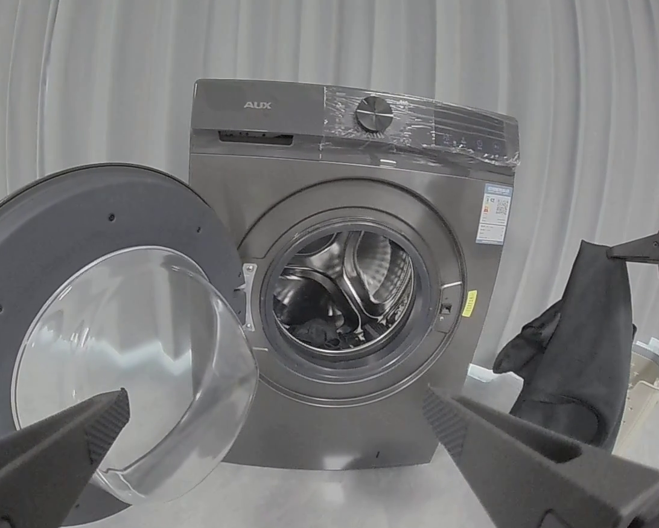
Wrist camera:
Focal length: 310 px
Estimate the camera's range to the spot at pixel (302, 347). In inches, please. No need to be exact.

26 inches

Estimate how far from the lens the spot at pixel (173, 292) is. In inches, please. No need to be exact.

13 inches

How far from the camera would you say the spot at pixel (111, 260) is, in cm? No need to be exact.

26 centimetres

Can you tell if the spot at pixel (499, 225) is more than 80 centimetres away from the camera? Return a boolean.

false

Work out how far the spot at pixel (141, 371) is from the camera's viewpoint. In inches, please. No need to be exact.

12 inches

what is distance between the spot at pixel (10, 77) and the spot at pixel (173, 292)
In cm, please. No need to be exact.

113 centimetres

